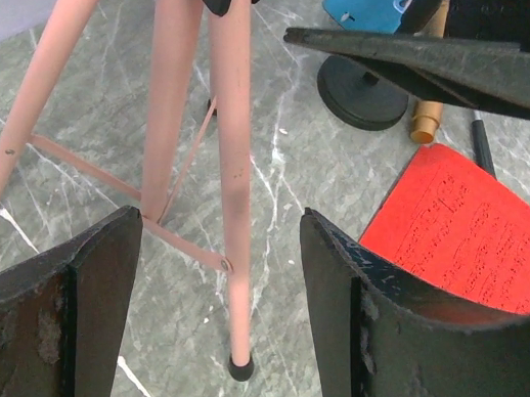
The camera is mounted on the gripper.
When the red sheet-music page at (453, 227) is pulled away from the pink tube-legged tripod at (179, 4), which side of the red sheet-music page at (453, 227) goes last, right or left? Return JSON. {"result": "left"}
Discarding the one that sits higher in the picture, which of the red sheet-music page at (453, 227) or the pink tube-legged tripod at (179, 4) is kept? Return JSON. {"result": "the red sheet-music page"}
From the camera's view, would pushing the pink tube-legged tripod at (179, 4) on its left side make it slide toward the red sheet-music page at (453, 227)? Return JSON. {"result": "yes"}
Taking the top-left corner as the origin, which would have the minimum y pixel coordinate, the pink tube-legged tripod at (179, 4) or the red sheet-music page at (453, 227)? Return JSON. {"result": "the pink tube-legged tripod"}
